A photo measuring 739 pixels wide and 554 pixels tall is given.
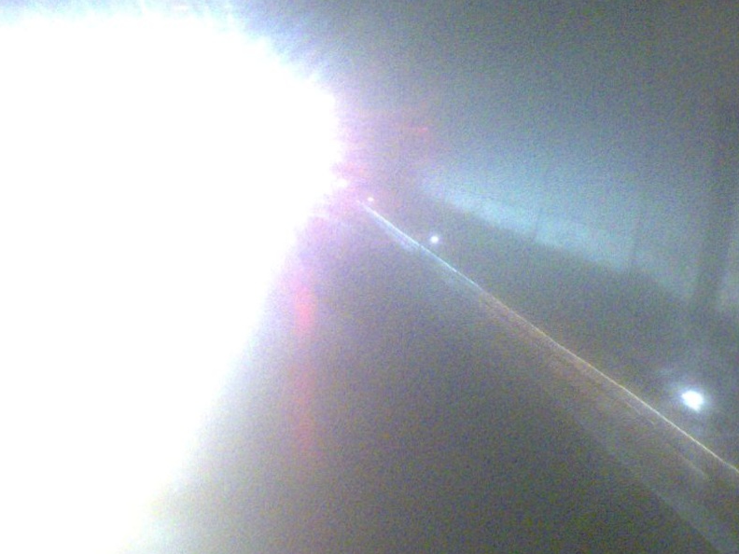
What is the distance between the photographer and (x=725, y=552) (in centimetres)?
1177

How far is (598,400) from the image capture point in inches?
719

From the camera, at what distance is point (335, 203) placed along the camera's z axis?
39392 millimetres

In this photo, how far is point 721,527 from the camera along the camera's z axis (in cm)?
1251

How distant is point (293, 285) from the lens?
130 feet

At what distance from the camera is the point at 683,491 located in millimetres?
13899

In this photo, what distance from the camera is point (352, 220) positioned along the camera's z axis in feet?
129
